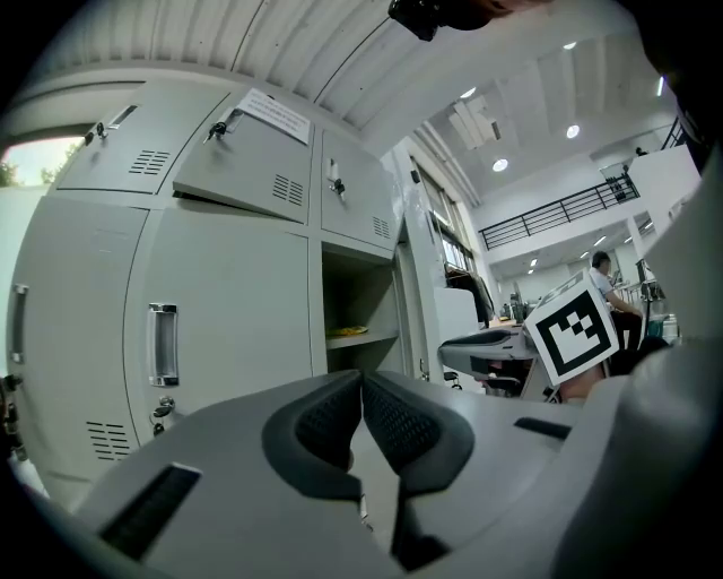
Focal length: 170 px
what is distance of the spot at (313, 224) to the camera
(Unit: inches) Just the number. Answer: 13.9
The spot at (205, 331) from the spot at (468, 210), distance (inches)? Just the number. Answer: 284.8
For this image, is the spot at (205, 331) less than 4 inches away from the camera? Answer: No
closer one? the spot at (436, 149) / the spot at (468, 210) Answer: spot at (436, 149)
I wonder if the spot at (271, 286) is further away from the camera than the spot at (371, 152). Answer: No
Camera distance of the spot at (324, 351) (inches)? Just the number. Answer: 11.9
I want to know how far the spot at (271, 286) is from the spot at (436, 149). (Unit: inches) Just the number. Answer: 205.7
